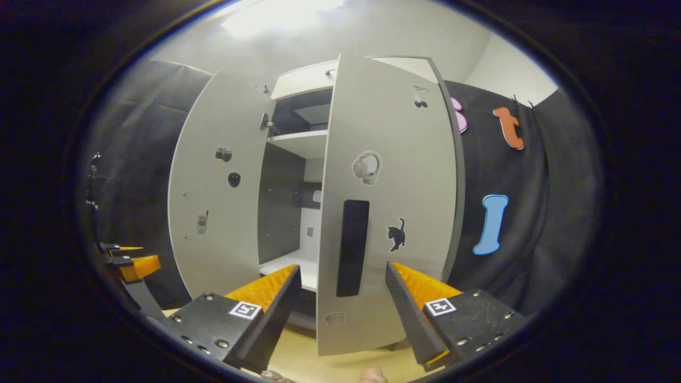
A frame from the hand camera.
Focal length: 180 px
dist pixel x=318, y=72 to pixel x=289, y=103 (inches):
5.9
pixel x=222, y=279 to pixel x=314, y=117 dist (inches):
26.5
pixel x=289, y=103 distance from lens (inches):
18.1
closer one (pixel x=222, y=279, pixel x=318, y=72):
pixel x=222, y=279
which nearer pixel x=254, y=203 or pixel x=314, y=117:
pixel x=254, y=203
